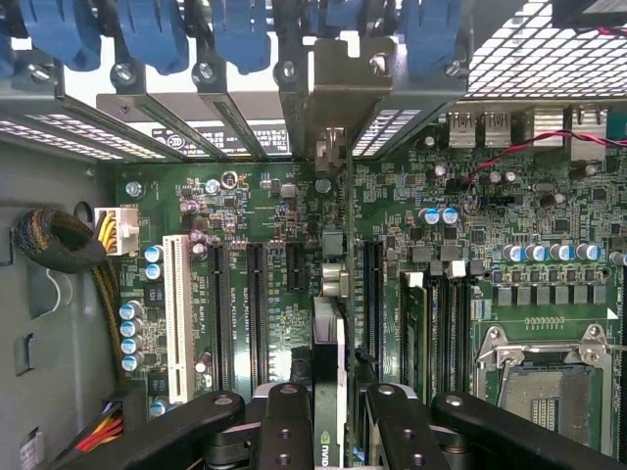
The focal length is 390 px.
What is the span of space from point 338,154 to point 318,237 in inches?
2.02

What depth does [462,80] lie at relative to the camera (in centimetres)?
9.7

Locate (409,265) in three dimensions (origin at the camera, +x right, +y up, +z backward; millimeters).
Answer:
(52, -14, -208)

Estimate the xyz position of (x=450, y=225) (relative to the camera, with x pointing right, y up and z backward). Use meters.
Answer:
(0.074, 0.007, -0.208)

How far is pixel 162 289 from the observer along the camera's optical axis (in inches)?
8.00

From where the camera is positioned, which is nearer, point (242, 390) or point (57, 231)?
point (57, 231)

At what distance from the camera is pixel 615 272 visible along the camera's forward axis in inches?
8.31

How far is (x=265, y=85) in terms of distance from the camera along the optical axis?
9.9 cm

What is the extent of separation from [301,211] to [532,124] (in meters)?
0.119

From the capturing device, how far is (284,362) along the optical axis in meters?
0.210

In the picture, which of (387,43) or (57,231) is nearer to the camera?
(387,43)

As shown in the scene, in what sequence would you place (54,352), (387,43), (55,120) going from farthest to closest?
(54,352) > (55,120) > (387,43)

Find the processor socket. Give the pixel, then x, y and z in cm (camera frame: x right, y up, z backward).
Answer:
[543,382], at (12.8, -7.9, -21.1)

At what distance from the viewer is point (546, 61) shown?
0.129 metres

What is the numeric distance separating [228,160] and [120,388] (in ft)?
0.435

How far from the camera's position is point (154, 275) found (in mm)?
200

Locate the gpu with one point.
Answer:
(329, 356)

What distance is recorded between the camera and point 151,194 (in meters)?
0.204

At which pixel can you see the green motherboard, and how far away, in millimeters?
(264, 195), 206 millimeters

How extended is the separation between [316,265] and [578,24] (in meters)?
0.151
